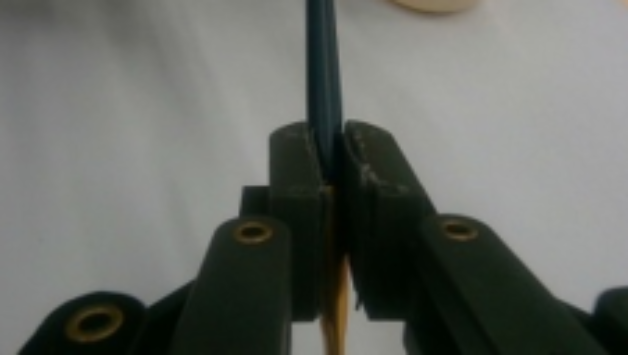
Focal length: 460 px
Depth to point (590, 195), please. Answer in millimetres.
245mm.

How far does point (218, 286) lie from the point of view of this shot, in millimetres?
62mm.

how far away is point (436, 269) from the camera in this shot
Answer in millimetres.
68mm.

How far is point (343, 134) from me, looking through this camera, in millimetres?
102mm.

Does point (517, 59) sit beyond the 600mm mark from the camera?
No.

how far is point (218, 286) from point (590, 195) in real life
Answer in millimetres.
241mm.

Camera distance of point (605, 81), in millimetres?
307mm.

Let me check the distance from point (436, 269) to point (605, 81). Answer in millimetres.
304mm.

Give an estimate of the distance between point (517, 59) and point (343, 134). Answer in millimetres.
239mm.

